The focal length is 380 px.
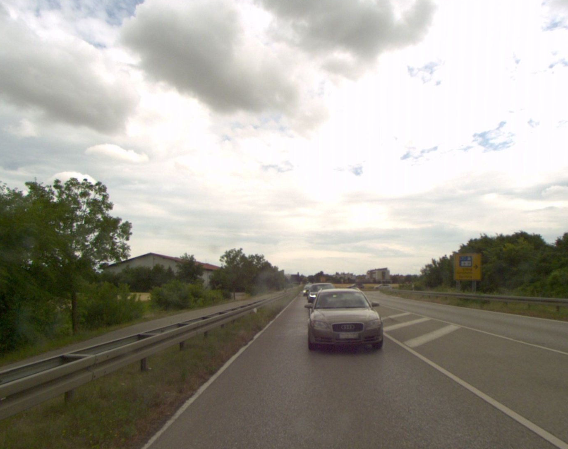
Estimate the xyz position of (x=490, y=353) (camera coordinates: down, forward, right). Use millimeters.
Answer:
(2911, 7858, 4722)

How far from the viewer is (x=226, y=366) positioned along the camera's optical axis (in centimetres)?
750

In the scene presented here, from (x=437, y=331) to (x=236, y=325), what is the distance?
285 inches

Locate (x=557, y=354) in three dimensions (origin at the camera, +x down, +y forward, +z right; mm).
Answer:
(2772, 7360, 5926)

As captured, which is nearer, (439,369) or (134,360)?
(134,360)

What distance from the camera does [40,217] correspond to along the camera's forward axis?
10.9m

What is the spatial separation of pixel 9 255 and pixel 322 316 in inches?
312

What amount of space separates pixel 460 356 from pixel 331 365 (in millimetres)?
2943

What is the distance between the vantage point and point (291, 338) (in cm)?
1138

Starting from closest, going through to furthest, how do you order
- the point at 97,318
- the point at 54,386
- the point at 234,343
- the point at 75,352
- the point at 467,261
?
the point at 54,386 → the point at 234,343 → the point at 75,352 → the point at 97,318 → the point at 467,261

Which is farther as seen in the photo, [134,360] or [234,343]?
[234,343]

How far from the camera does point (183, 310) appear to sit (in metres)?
24.8

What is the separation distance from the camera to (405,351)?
847 centimetres

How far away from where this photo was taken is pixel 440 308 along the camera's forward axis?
846 inches

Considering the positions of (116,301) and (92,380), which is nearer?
(92,380)

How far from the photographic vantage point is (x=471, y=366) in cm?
661

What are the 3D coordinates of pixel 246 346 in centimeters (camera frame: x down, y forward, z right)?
(339, 1010, -101)

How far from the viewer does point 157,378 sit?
585cm

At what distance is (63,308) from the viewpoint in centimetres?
1435

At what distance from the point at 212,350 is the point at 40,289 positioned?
294 inches

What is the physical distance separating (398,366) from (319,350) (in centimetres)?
175

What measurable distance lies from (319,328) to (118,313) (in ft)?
42.0

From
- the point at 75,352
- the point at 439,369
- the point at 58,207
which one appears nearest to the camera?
the point at 439,369
